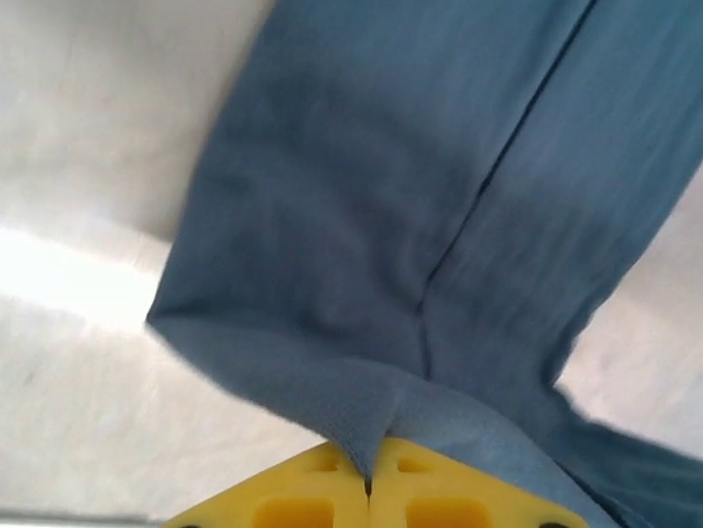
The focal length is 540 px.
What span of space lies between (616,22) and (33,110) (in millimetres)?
215

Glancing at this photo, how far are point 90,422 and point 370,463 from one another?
150 mm

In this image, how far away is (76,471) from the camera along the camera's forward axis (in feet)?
0.646

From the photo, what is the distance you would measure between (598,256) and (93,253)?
227 millimetres

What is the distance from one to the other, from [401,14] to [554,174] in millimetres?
101

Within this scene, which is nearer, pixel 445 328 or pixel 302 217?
pixel 302 217

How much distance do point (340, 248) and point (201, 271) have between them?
2.01 inches

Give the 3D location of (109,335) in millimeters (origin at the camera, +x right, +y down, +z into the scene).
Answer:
(-82, 24, 181)

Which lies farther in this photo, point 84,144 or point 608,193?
point 608,193

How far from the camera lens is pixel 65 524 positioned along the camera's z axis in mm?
204

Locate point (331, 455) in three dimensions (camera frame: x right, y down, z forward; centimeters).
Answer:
(-0.3, 3.0, 8.3)

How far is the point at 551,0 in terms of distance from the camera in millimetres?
196

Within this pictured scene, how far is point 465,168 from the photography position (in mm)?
210

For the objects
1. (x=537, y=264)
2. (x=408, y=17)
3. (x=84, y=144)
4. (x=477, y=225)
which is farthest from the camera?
(x=537, y=264)

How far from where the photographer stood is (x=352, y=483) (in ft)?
0.240

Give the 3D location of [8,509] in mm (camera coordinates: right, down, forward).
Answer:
(-123, 88, 192)

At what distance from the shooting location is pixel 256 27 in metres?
0.160

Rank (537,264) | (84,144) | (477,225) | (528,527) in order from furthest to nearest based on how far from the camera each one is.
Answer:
(537,264)
(477,225)
(84,144)
(528,527)

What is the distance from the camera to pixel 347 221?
19.7 cm

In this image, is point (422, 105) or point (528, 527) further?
point (422, 105)

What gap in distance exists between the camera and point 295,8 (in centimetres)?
16.2

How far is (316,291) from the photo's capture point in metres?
0.199

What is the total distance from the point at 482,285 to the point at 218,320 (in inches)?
4.74
